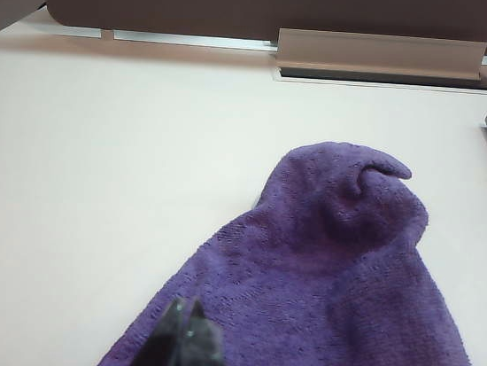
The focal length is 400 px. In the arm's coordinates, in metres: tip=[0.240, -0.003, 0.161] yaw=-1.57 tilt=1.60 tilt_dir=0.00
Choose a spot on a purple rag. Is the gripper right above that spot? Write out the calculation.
Purple rag: at (313, 279)
Going straight down, the gripper lands: below the image
Offset right in the image ≈ 0.075 m
Offset up in the image ≈ 0.144 m
Image right, in the arm's axes = (cos(yaw), sin(yaw)) = (cos(-1.57), sin(-1.57)) = (0.001, -1.000)
Image up, in the arm's axes = (-sin(yaw), cos(yaw)) = (1.000, 0.001)
Move = offset right × image right + offset up × image up = 0.075 × (0.001, -1.000) + 0.144 × (1.000, 0.001) = (0.144, -0.075) m
New position = tip + move = (0.240, -0.003) + (0.144, -0.075) = (0.384, -0.078) m
Distance to move = √(0.144² + (-0.075)²) = 0.162 m
Lined up (within 0.02 m)? 0.162 ≥ 0.02, so no
